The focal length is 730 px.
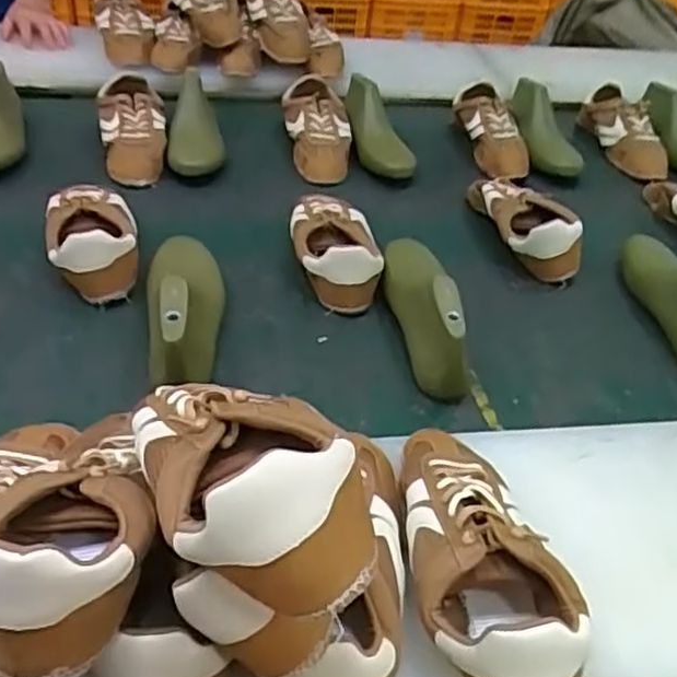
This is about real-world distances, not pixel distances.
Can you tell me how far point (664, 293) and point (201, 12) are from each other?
0.854m

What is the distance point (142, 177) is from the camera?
3.347ft

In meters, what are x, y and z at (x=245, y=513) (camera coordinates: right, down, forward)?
(-0.041, 0.078, 0.323)

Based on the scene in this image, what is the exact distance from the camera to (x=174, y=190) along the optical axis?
103.0 centimetres

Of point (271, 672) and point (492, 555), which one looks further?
point (492, 555)

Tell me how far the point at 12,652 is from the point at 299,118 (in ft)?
2.955

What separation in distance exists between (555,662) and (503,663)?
30 mm

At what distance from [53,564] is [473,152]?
3.454 feet

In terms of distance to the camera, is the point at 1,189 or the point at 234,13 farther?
the point at 234,13

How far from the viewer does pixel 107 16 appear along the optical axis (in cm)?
121.0

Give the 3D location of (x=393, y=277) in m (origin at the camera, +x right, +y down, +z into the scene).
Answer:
(0.064, -0.071, 0.850)

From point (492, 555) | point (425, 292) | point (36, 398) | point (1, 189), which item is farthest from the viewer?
point (1, 189)

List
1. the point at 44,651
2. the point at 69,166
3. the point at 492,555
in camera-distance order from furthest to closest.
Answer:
the point at 69,166 > the point at 492,555 > the point at 44,651

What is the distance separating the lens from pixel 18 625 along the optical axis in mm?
362

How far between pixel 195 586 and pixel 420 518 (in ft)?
0.654

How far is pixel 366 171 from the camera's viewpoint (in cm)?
109.5

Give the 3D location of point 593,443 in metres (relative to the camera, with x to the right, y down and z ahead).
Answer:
(0.234, 0.097, 0.672)

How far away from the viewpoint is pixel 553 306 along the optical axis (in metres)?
0.922

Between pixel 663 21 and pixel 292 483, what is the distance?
213.2 cm

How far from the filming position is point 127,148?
1.011 metres

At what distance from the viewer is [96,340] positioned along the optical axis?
2.544 feet

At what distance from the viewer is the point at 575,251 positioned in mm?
938
